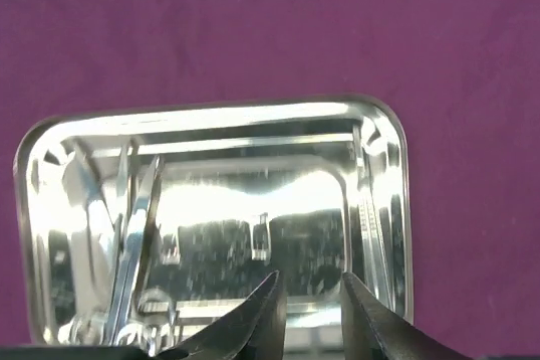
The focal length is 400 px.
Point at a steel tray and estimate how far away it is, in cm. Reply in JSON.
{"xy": [293, 187], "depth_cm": 24.8}
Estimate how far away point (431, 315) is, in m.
0.25
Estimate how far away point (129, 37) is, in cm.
24.7
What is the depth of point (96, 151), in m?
0.25
